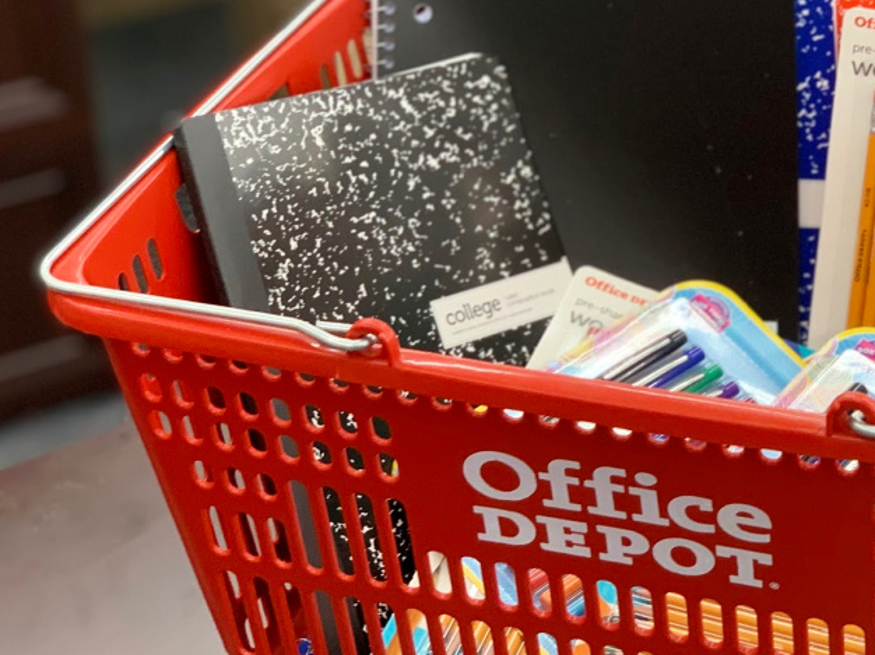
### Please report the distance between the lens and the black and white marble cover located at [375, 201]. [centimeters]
Estimated at 116.8 centimetres.

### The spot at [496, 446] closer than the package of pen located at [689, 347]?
Yes

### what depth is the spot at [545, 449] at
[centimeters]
Its depth is about 95.6 centimetres.

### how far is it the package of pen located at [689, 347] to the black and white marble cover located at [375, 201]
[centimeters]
Around 17.2 centimetres, point to point.

